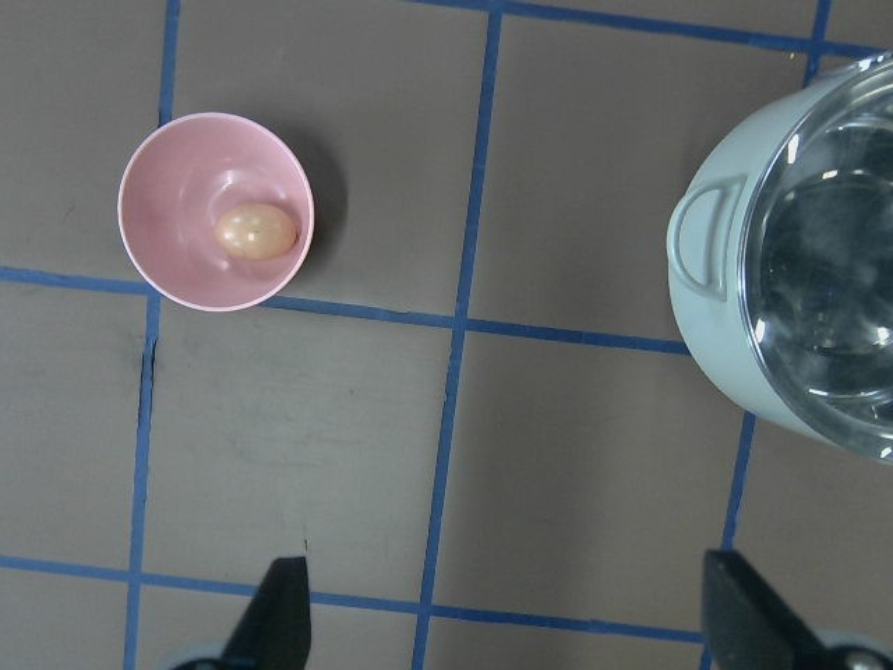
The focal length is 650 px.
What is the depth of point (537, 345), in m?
0.512
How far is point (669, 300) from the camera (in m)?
0.507
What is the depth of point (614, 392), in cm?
51.6
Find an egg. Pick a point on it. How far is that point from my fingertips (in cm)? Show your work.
Where the fingertips would meet: pixel (500, 569), depth ≈ 16.0 cm
Egg: pixel (256, 231), depth ≈ 46.5 cm
Ahead = object depth − fingertip depth = 46.5 − 16.0 = 30.5 cm
Right of the fingertips ≈ -15.3 cm
Down from the fingertips ≈ -13.3 cm
Total distance = √(ahead² + right² + down²) = √(30.5² + (-15.3)² + (-13.3)²) = 36.6 cm
